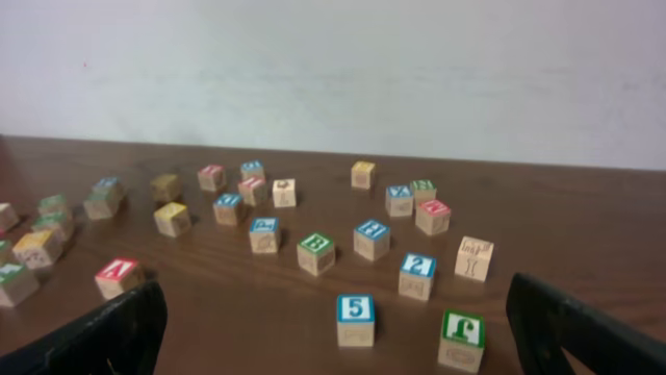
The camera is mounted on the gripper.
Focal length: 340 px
i need the depth for the plain engraved block at (x=475, y=251)
Answer:
approximately 336 millimetres
How far would my fingertips travel in a straight line to get to the cube at (x=417, y=269)?
Answer:
approximately 241 millimetres
Right or left: which way to slide the gripper toward the blue-lettered block at (x=373, y=232)?
Answer:
right
Gripper needs to go left or right to reach the plain engraved block at (x=475, y=251)?
Answer:
right
find the forward offset of the blue-lettered block at (x=373, y=232) from the fingertips along the approach axis
Answer:
approximately 243 millimetres
